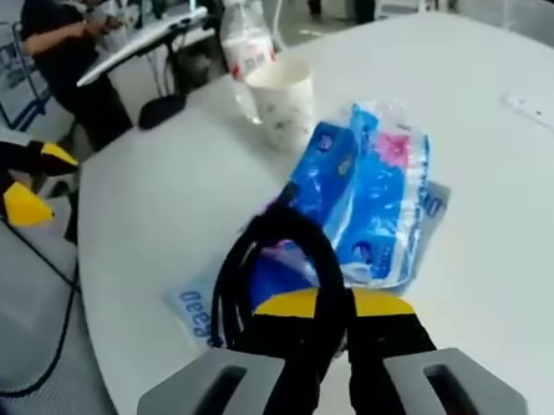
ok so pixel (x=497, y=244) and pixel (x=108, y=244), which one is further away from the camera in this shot Of pixel (x=497, y=244) and pixel (x=108, y=244), the one with the larger depth is pixel (x=108, y=244).
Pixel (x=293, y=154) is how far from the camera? The range from the camera to pixel (x=293, y=154) is 275 mm.
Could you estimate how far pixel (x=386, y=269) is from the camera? The distance from the camera to pixel (x=386, y=269) is 152 mm.
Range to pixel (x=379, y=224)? The depth of pixel (x=379, y=224) is 162 mm.
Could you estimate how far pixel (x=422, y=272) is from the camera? The camera sees pixel (x=422, y=272) at a depth of 164 mm.
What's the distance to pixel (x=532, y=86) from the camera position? The camera sees pixel (x=532, y=86) at a depth of 257 mm.
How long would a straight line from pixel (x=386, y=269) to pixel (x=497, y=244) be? The distance separating pixel (x=386, y=269) and pixel (x=497, y=244) is roughly 102 mm.
